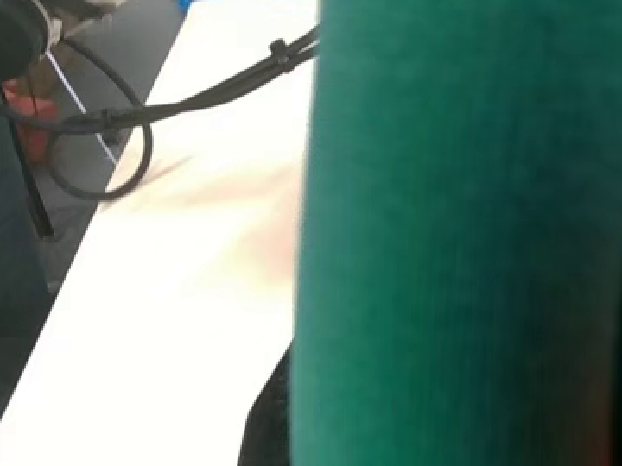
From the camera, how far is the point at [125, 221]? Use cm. 39.7 cm
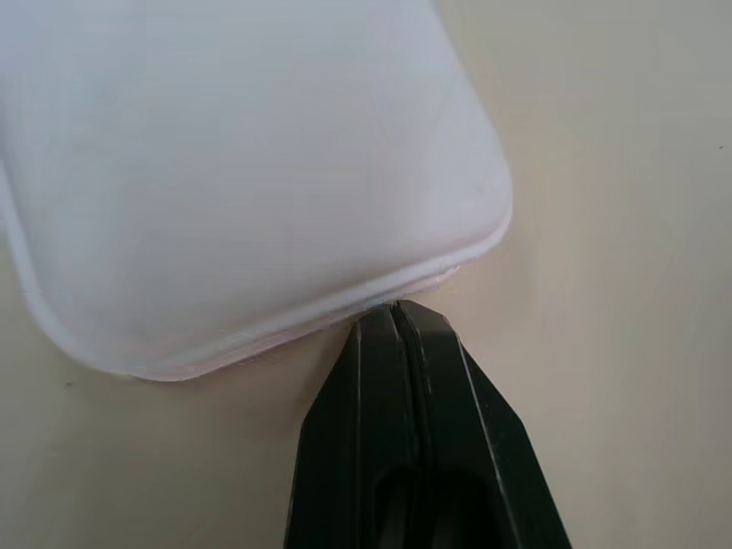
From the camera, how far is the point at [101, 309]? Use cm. 7.4 cm
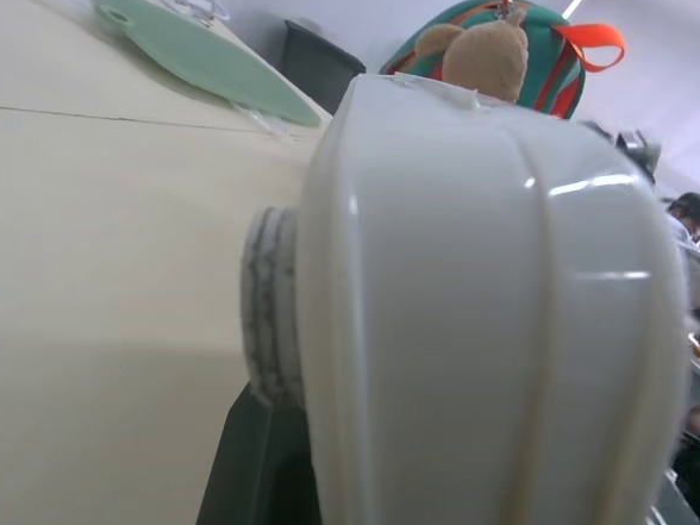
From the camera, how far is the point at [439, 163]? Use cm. 6.4 cm
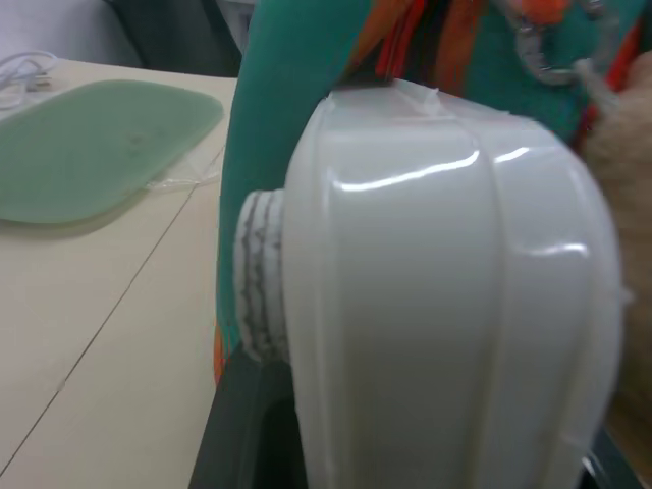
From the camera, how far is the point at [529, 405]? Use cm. 6.1 cm
